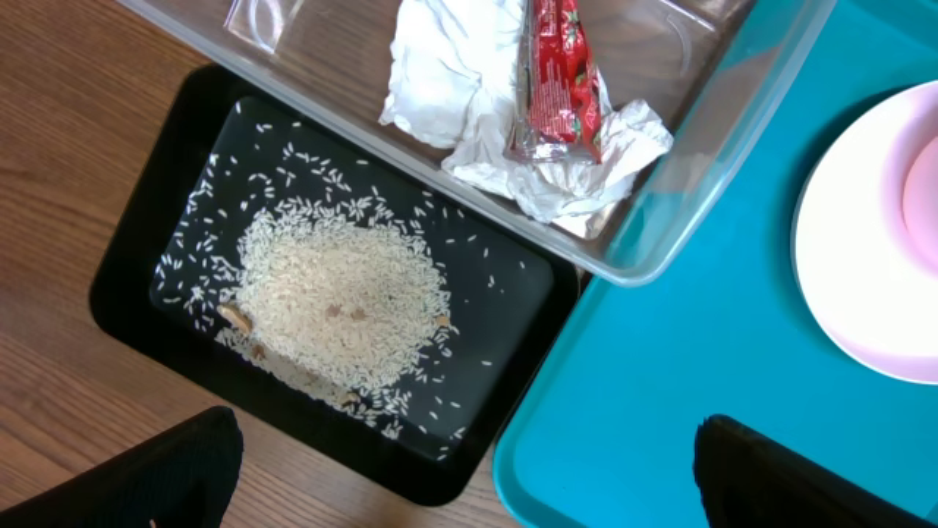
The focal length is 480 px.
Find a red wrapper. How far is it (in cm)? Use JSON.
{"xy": [559, 122], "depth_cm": 25.7}
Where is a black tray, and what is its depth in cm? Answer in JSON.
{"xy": [408, 471], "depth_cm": 33.2}
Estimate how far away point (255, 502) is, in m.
0.354
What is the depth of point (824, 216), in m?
0.300
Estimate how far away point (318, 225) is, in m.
0.322
